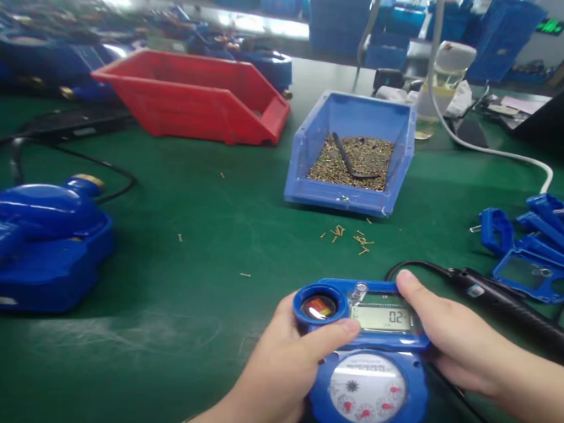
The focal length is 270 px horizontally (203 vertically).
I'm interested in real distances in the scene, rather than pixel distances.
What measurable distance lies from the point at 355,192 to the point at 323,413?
0.327 m

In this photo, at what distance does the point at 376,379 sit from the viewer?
0.535ft

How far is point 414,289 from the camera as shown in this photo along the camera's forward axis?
178 mm

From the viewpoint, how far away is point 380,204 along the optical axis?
1.216 ft

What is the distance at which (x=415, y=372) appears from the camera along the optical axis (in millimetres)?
156

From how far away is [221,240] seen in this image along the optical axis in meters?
0.396

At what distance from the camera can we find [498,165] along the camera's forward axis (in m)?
0.527

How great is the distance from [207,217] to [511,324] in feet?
1.467

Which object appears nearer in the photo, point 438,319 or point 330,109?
point 438,319

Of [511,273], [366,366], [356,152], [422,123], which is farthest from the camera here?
[422,123]

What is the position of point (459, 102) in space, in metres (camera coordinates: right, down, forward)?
(0.464, -0.382, 0.687)

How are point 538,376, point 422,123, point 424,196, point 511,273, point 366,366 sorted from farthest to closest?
1. point 422,123
2. point 424,196
3. point 511,273
4. point 366,366
5. point 538,376

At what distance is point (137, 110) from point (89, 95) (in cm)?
15.7

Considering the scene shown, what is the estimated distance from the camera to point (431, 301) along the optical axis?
0.544 ft

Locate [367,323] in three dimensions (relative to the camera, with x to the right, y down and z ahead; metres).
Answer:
(0.065, 0.116, 0.186)

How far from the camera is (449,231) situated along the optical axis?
1.250 ft

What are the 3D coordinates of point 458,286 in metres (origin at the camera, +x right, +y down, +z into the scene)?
(0.219, 0.122, 0.282)

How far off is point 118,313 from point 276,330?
0.217 meters

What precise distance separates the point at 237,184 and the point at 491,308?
1.461 ft

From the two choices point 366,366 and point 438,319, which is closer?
point 438,319

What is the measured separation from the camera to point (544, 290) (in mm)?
275

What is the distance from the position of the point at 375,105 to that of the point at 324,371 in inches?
20.60

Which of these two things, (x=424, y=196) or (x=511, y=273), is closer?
(x=511, y=273)
